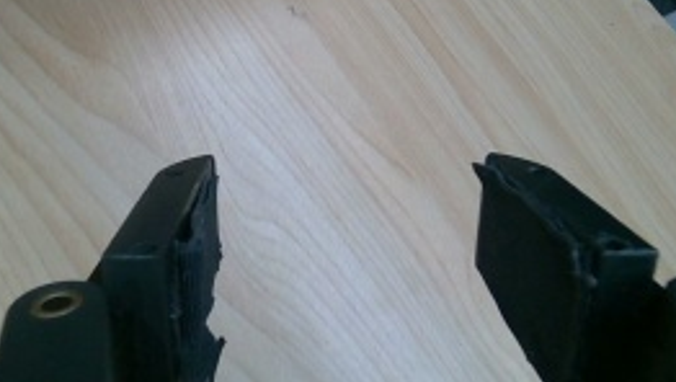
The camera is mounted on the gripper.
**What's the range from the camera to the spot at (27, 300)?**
approximately 0.065 meters

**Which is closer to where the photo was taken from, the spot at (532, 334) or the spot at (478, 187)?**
the spot at (532, 334)

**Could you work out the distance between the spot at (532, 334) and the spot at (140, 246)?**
approximately 0.057 meters

